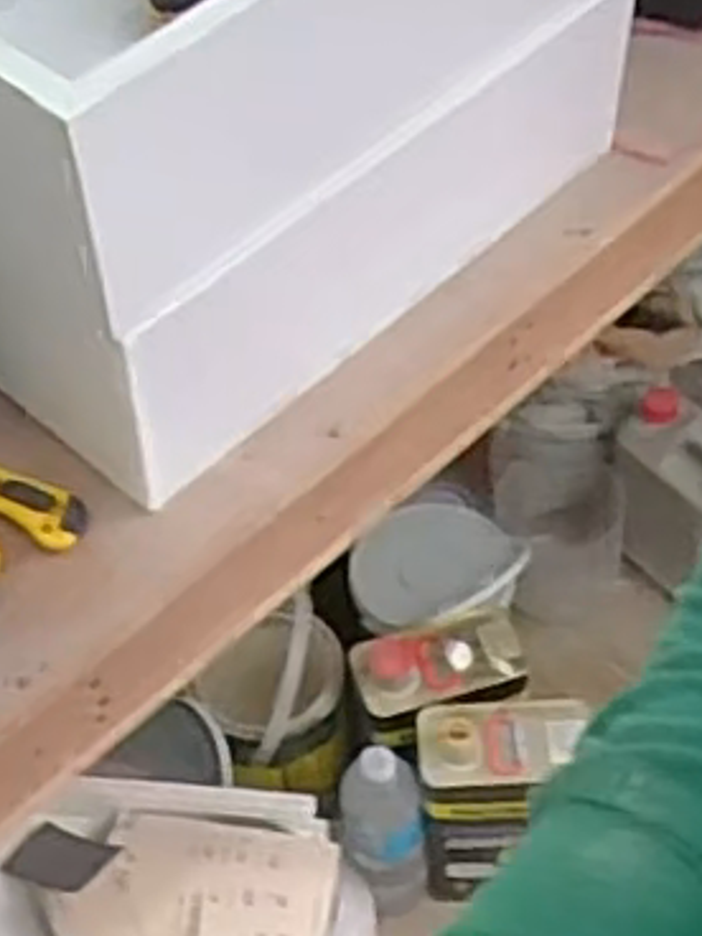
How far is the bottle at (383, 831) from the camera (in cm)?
147.0
